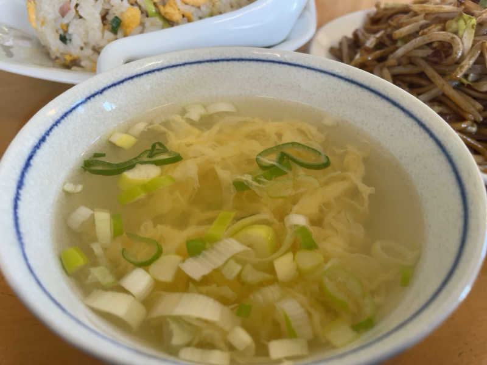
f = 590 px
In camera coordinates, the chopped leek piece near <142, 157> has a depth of 173mm.
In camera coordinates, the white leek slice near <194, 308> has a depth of 131mm.
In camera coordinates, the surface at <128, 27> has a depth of 226mm.
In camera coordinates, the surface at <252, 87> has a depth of 190mm.
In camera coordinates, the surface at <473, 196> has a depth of 129mm.
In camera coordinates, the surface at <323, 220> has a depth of 157mm.
